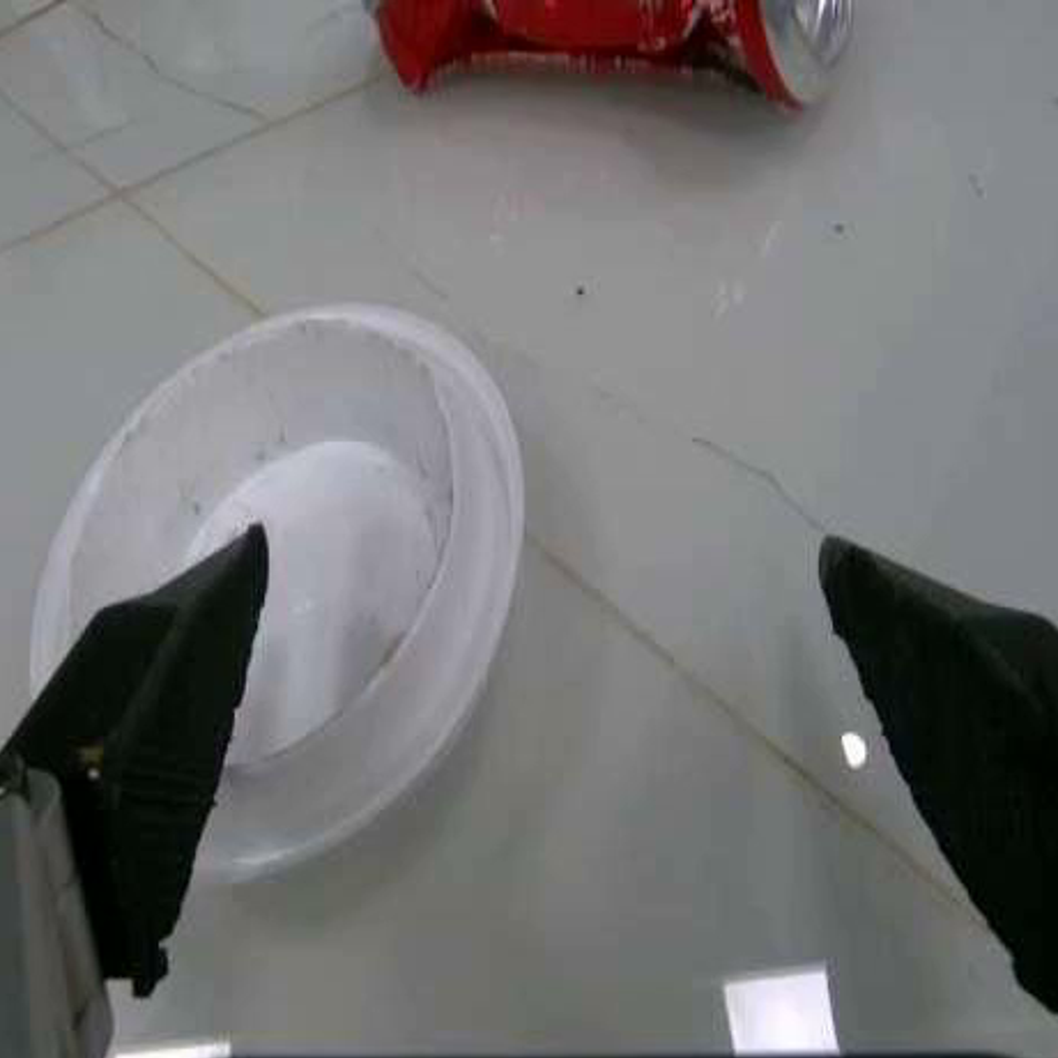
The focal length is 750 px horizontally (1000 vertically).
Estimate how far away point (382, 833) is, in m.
0.133
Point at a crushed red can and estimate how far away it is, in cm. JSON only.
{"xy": [780, 47], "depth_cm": 17.4}
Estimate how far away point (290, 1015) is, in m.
0.123
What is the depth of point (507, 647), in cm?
14.4
